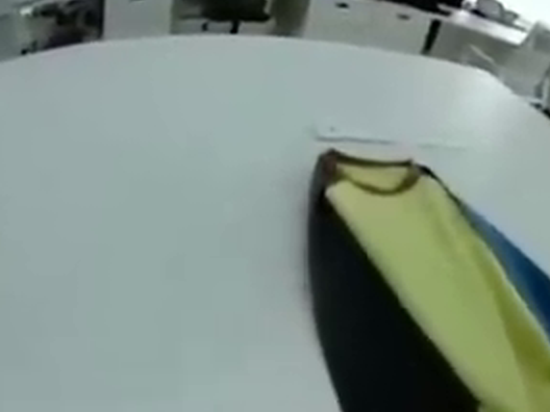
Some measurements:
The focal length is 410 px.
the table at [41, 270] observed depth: 35.7 centimetres.
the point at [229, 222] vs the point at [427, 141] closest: The point at [229, 222].
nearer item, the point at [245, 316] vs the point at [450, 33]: The point at [245, 316].
